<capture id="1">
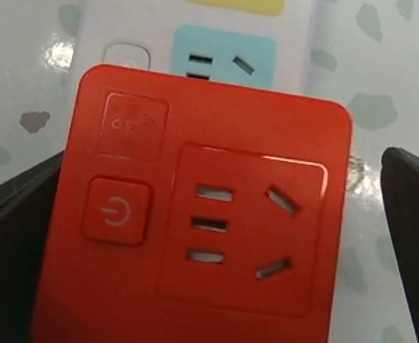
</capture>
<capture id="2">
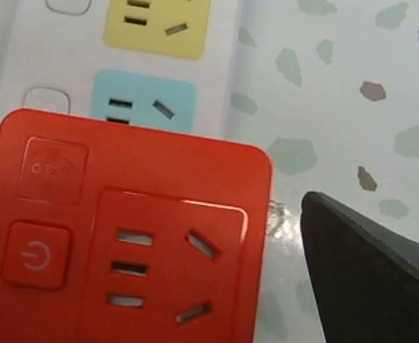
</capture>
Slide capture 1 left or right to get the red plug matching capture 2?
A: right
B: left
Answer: B
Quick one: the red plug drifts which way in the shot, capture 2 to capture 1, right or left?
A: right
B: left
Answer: A
